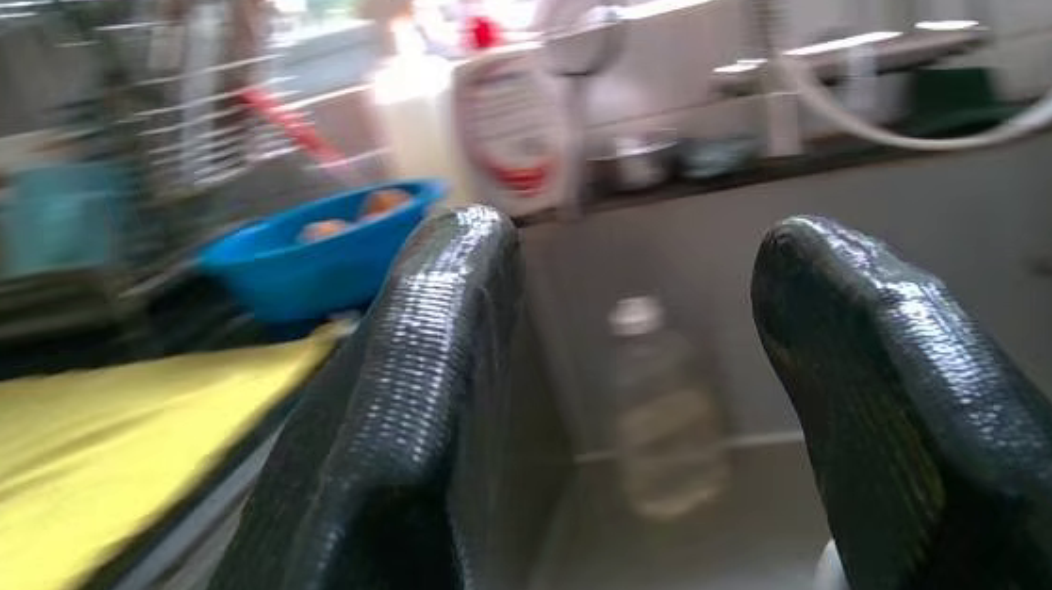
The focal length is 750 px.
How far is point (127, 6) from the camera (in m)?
0.529
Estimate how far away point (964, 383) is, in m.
0.061
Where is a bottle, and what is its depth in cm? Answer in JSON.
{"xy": [662, 406], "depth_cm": 52.5}
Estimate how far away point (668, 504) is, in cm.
54.1
